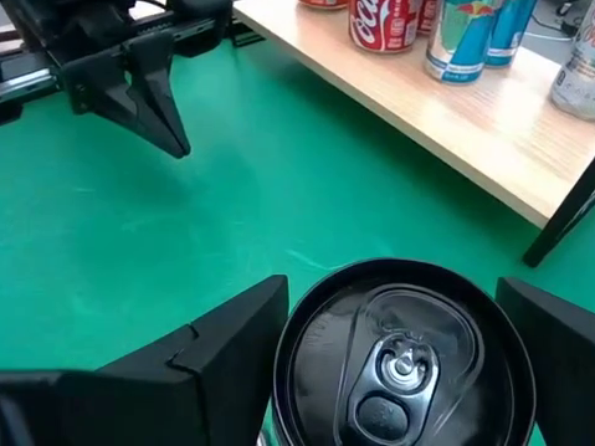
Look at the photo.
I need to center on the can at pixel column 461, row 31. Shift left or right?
Right, that's it.
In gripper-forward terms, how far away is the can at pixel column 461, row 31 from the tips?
10 inches.
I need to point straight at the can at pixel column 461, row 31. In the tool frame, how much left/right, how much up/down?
Go 3 inches right and 3 inches up.
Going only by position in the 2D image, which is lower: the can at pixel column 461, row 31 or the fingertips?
The fingertips are lower in the 2D image.
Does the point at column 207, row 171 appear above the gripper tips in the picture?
Yes.
